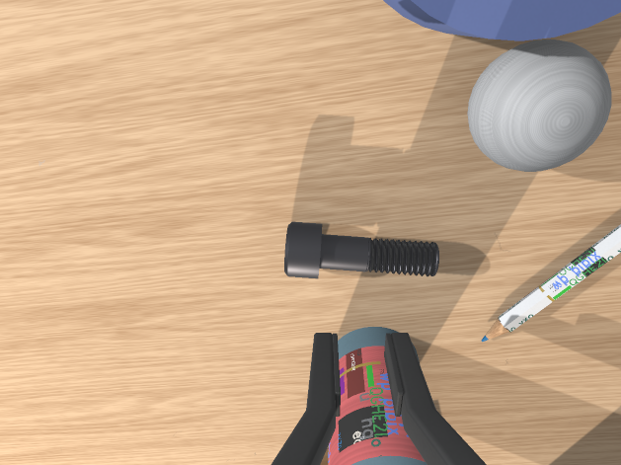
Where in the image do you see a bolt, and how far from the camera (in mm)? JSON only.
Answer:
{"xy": [353, 254], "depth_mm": 183}

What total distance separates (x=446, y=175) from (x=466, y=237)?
0.033 m

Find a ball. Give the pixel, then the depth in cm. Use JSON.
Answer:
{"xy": [539, 105], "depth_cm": 13.0}

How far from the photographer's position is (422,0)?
114mm

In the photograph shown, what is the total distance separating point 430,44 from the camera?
16.2 cm

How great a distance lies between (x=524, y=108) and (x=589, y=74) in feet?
0.067

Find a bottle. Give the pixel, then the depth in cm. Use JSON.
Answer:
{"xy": [368, 409], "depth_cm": 17.8}

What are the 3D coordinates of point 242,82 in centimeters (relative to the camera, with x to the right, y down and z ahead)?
(-2.8, -6.1, 17.1)

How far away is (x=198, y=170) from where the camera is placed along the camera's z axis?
0.621 ft

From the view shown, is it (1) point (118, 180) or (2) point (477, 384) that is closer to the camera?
(1) point (118, 180)

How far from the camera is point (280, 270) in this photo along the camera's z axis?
211mm

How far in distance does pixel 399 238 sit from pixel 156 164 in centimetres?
11.6

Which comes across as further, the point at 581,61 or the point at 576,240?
the point at 576,240

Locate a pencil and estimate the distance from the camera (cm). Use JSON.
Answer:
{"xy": [560, 282], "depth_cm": 19.8}

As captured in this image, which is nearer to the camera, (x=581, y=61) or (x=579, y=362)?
(x=581, y=61)

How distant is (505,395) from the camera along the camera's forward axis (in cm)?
24.2

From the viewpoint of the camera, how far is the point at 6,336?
238 millimetres

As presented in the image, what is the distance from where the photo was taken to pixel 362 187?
7.46 inches

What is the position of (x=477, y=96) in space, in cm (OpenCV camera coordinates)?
(5.7, -4.7, 14.6)

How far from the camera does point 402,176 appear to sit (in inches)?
7.34

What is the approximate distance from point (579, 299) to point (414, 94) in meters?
0.134
